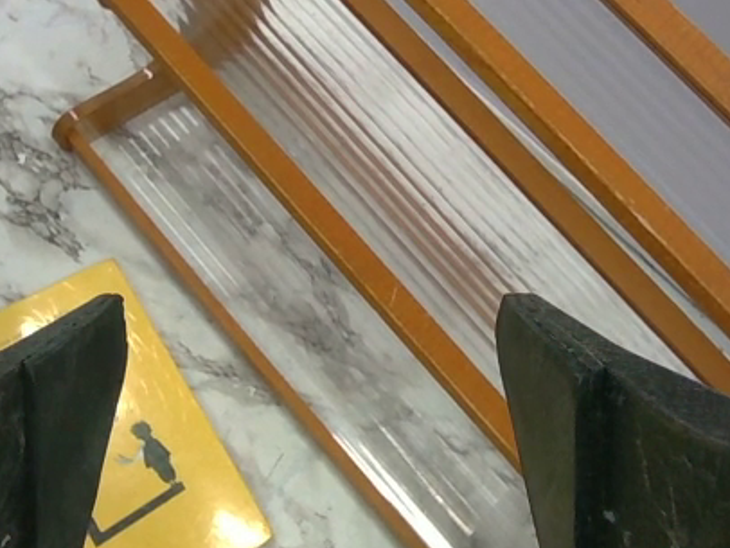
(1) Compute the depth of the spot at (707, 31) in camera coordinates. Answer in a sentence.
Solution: In this image, the depth of the spot at (707, 31) is roughly 485 millimeters.
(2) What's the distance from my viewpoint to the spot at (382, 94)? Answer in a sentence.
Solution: The image puts the spot at (382, 94) at a depth of 609 millimeters.
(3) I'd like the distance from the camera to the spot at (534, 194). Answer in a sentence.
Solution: The spot at (534, 194) is at a depth of 431 millimeters.
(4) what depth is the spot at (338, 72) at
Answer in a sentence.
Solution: The z-distance from the camera to the spot at (338, 72) is 599 millimeters.
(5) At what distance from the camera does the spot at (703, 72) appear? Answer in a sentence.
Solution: From where the picture was taken, the spot at (703, 72) is about 300 millimeters away.
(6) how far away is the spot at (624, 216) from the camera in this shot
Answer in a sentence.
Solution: As far as I can tell, the spot at (624, 216) is 264 millimeters from the camera.
